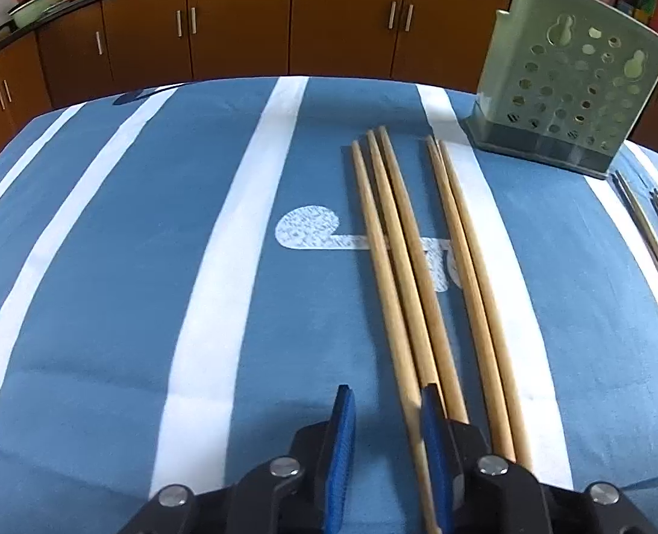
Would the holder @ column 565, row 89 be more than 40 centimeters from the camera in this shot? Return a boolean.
False
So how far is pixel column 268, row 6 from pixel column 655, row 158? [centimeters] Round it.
122
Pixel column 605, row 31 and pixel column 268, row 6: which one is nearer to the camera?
pixel column 605, row 31
